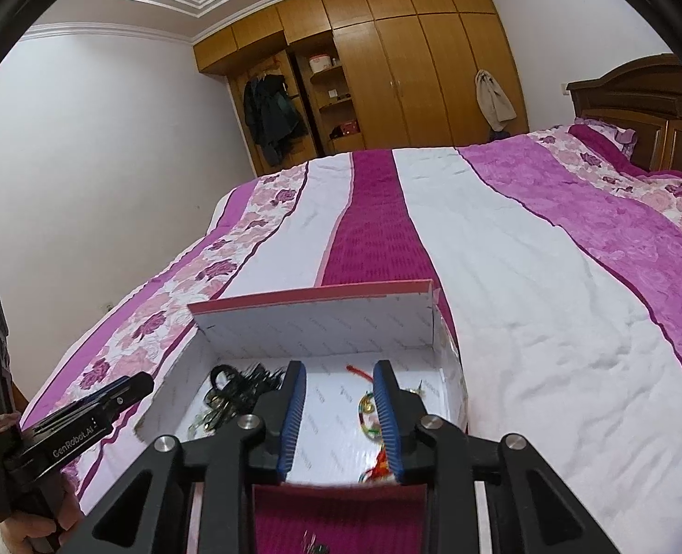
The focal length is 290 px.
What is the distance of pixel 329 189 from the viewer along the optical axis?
1.040 m

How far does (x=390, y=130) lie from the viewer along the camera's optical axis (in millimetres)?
2263

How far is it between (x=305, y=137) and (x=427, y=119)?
1.277 metres

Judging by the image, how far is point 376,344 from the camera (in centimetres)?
28.6

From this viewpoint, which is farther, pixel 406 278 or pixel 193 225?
pixel 193 225

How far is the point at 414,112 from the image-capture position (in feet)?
7.034

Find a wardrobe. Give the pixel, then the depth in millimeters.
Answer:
(383,76), 2025 millimeters

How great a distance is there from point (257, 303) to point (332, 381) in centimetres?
10.9

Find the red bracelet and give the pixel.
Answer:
(381, 465)

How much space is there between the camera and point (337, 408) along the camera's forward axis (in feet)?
0.770

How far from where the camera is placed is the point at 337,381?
10.41 inches

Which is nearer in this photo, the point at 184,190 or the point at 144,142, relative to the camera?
the point at 144,142

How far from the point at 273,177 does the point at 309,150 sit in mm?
1791

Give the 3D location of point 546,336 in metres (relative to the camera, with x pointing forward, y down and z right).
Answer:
(0.228, 0.056, 0.208)

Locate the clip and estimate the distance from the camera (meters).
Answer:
(232, 384), 0.232 meters

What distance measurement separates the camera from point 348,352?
0.979 feet

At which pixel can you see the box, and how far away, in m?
(317, 320), 0.281 m

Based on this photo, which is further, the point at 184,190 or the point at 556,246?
the point at 184,190

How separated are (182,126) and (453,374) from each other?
108.07 inches

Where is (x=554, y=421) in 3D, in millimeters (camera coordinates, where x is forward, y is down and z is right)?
(153, 108, 167)

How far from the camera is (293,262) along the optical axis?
1.838 feet
